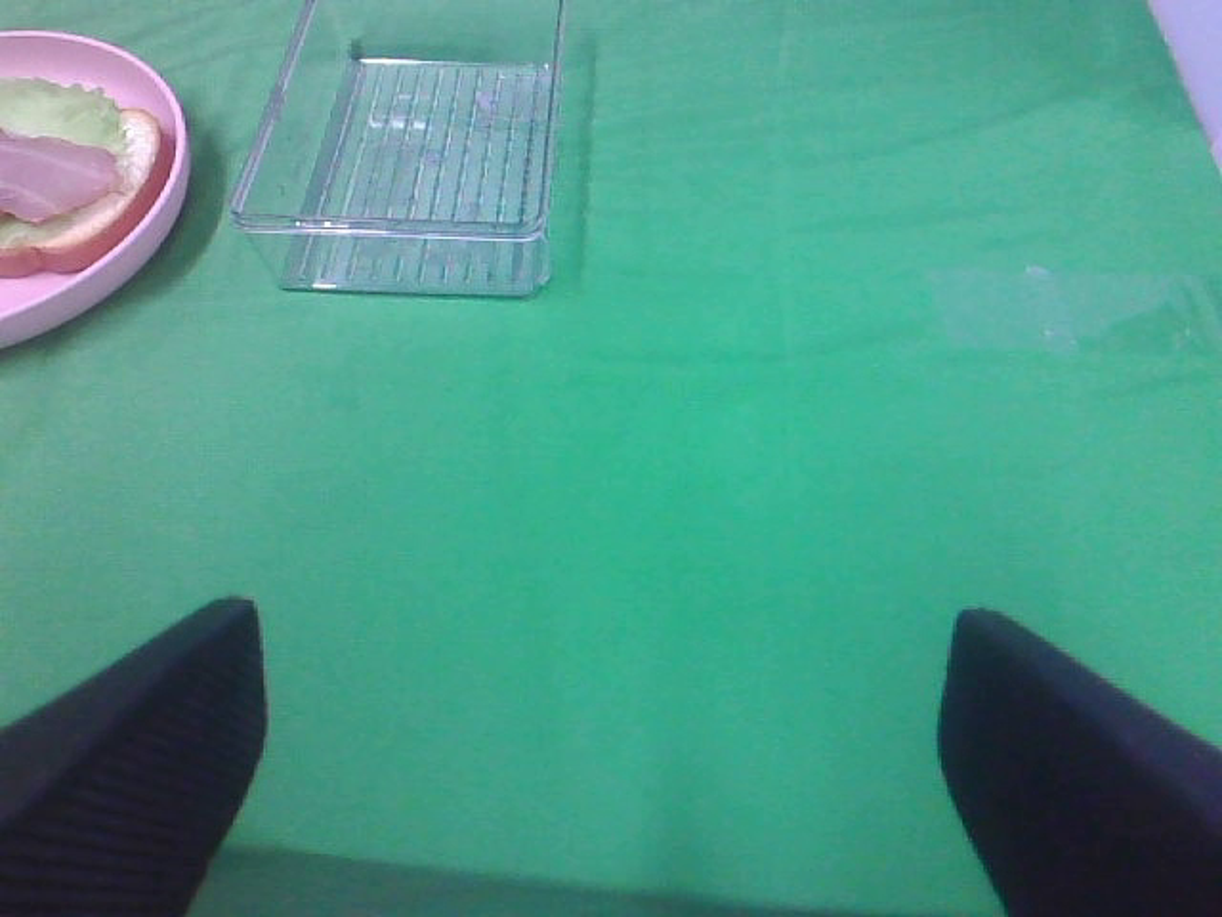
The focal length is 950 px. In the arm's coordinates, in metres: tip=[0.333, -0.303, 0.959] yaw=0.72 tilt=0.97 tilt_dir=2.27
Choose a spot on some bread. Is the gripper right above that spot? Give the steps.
Bread: at (65, 243)
Spot straight below the gripper: (576, 915)
Error right in the picture ≈ -0.225 m
Error up in the picture ≈ 0.260 m
Picture right, in the arm's axes = (cos(yaw), sin(yaw)) = (cos(0.72), sin(0.72)) = (0.752, 0.659)
Picture up, in the arm's axes = (-sin(yaw), cos(yaw)) = (-0.659, 0.752)
Move = error right × picture right + error up × picture up = -0.225 × (0.752, 0.659) + 0.260 × (-0.659, 0.752) = (-0.341, 0.047) m
Goal = tip + move = (0.333, -0.303) + (-0.341, 0.047) = (-0.008, -0.256) m
Length of the move = √((-0.341)² + 0.047²) = 0.344 m
Lined up (within 0.02 m)? 0.344 ≥ 0.02, so no
